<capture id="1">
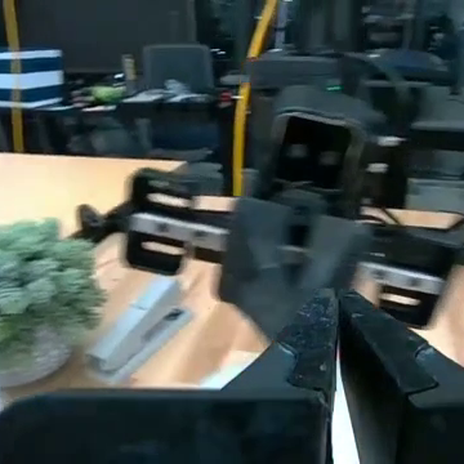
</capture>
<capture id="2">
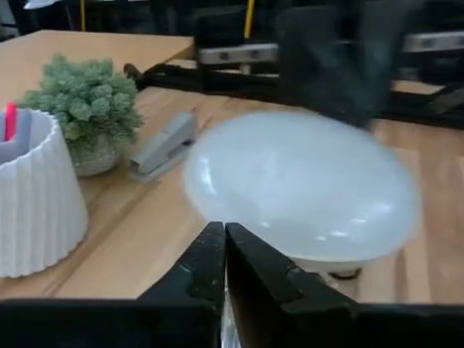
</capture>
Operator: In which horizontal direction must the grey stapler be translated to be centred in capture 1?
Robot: Right.
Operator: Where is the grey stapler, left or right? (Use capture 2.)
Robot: Left.
